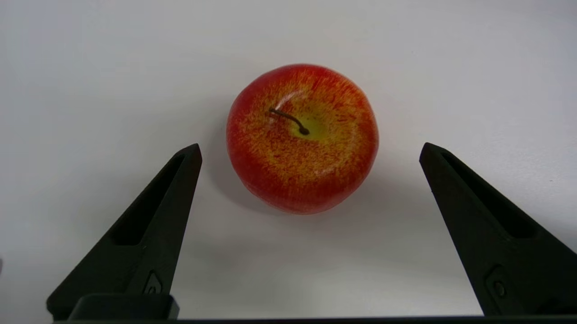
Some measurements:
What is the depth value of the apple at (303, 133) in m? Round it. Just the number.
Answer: 0.14
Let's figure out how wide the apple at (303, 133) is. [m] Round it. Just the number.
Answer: 0.08
